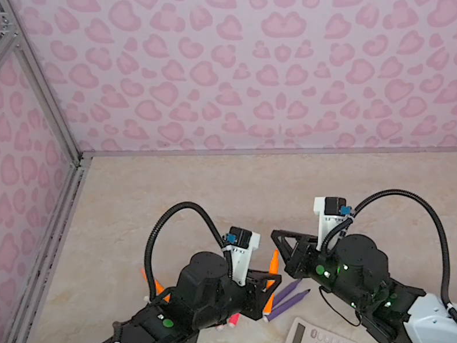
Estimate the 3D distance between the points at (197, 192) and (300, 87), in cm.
38.4
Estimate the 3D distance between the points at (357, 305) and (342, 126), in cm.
65.2
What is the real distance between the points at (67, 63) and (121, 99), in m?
0.15
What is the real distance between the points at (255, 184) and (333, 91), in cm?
31.6
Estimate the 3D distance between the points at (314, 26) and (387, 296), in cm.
64.0
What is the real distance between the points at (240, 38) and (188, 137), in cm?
34.0
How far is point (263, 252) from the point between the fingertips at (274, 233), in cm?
7.6
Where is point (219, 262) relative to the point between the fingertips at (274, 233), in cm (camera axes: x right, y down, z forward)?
-8.7, 2.6, -15.1
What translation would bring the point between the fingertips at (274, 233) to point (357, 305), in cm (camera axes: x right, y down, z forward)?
12.2, 9.6, -13.2
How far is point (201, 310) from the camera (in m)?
0.62
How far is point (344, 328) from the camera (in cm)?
90.5
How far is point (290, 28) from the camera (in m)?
0.99
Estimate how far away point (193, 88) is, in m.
1.11
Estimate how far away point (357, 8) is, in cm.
95.5
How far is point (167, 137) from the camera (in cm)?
122.9
